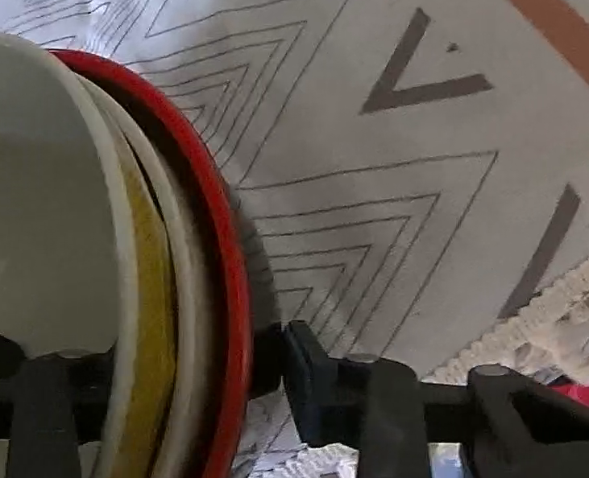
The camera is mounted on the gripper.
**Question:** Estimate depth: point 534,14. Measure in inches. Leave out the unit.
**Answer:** 7.2

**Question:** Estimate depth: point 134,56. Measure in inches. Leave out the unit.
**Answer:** 9.2

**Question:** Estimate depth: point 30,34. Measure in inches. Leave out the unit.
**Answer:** 10.3

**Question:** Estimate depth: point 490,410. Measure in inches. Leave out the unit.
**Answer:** 3.2

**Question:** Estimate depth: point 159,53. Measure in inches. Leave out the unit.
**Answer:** 9.0

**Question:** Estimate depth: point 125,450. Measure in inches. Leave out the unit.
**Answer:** 3.4

